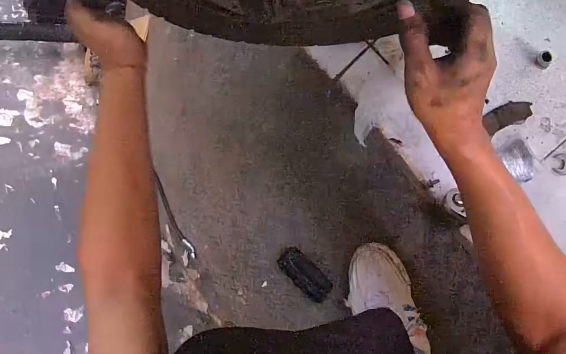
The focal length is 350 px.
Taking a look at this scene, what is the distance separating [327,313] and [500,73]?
501 mm

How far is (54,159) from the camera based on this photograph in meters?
0.745

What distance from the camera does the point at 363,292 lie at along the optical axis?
515 mm

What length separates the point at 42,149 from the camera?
0.739 metres

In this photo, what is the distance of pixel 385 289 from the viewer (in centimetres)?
49.1

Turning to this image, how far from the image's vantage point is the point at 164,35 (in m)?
0.767

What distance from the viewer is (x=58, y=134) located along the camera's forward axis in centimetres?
79.4

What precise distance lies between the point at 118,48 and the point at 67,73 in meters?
0.830

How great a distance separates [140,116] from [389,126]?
1.145 ft

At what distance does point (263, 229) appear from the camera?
25.97 inches

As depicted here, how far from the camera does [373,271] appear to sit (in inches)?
19.97

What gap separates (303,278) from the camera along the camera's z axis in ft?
2.060

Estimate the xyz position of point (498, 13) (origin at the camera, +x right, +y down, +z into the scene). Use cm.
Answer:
(30.3, -23.9, 39.6)

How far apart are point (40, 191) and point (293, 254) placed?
59.7 cm

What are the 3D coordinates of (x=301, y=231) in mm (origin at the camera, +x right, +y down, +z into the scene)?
(31, 96, 616)

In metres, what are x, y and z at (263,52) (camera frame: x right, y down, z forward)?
(-0.039, -0.229, 0.619)
